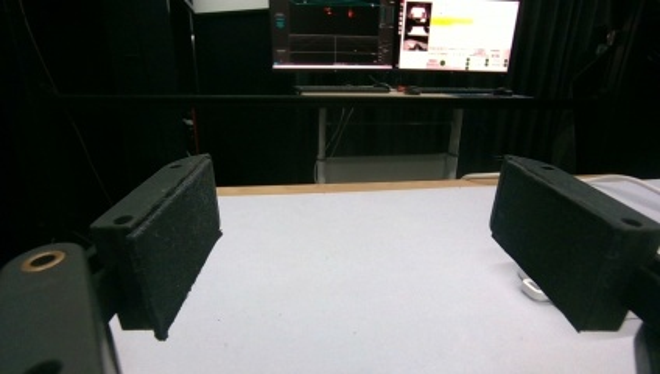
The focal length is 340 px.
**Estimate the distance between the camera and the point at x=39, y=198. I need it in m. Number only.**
1.117

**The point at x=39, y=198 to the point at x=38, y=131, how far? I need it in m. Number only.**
0.230

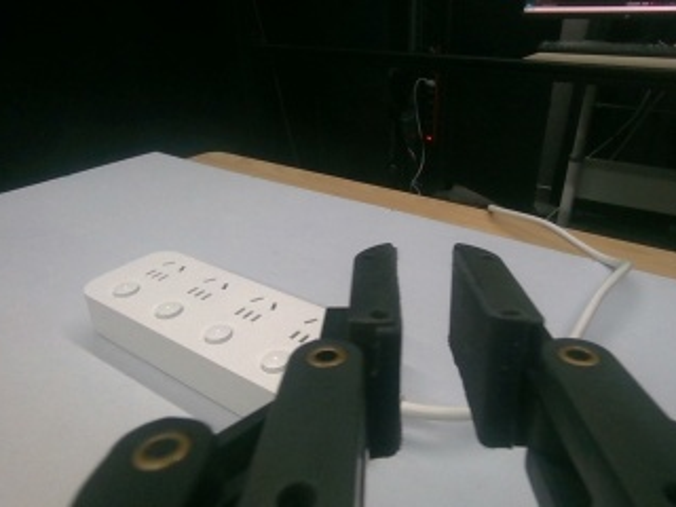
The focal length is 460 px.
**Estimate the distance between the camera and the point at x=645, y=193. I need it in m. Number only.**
1.592

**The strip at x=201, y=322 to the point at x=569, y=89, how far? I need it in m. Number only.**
1.838

